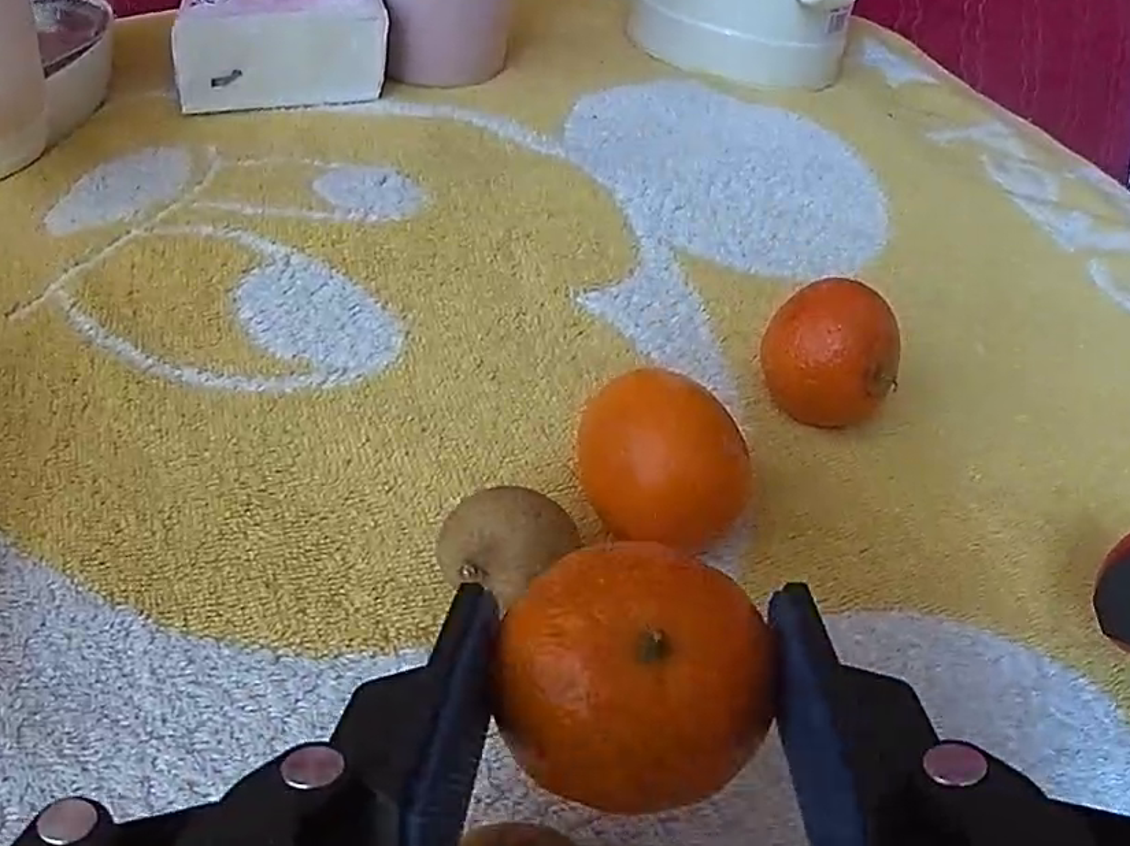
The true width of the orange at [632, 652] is 0.04 meters.
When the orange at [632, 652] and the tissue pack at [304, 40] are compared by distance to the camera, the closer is the orange.
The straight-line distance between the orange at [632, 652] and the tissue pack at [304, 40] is 0.31 meters.
